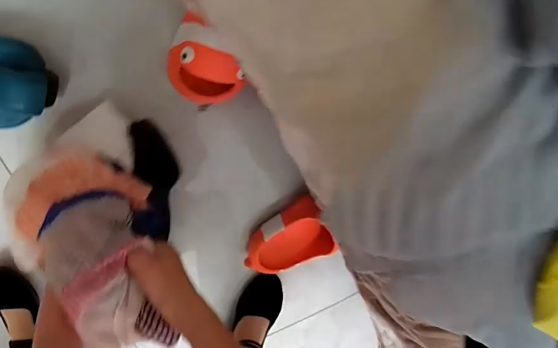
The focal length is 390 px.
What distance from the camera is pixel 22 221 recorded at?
32.7 centimetres

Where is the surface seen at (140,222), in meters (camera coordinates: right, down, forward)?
(-0.132, 0.046, 0.356)

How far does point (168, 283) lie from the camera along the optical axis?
1.092ft

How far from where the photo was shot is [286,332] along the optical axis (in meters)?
0.744

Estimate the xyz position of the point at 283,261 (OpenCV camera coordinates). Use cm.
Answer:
(1.0, 14.1, 63.1)

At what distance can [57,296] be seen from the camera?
305 mm

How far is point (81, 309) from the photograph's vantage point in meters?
0.310

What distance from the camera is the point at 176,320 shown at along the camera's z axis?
1.084ft

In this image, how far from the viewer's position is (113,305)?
0.334m

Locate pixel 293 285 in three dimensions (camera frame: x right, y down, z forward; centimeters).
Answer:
(3.0, 19.4, 68.0)

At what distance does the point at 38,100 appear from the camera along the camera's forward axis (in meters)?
0.374

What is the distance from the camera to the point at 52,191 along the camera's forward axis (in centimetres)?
32.4
